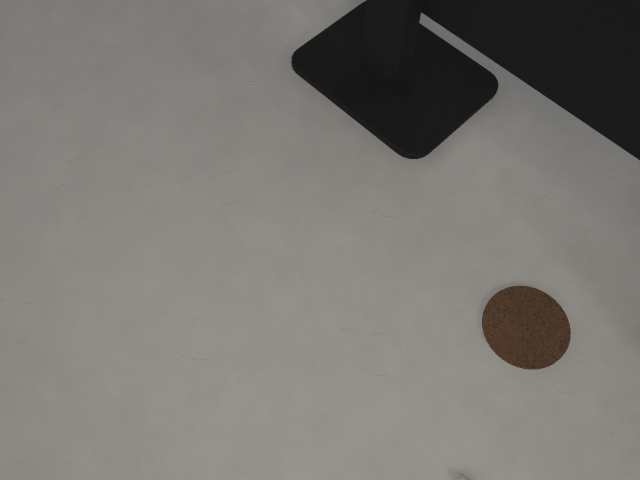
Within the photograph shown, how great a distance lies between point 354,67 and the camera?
0.74 metres

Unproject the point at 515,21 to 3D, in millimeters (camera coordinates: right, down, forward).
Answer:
(179, -200, 548)

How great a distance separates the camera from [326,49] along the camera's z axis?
0.75 meters

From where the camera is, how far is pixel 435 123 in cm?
70.1

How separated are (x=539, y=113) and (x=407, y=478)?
450 mm

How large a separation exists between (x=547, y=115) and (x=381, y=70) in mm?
207

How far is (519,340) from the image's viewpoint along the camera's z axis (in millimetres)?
586

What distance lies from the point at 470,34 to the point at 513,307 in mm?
277

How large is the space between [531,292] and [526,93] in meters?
0.27

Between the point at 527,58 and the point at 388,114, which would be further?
the point at 388,114

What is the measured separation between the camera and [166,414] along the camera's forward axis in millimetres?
557

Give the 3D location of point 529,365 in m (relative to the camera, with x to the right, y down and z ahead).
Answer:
(0.201, 0.121, 0.575)

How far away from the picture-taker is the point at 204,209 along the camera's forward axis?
659 mm

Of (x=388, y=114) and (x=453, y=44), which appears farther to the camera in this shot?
(x=453, y=44)

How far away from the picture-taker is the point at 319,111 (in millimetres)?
721

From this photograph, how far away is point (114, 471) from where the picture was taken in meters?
0.54

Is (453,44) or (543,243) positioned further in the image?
(453,44)

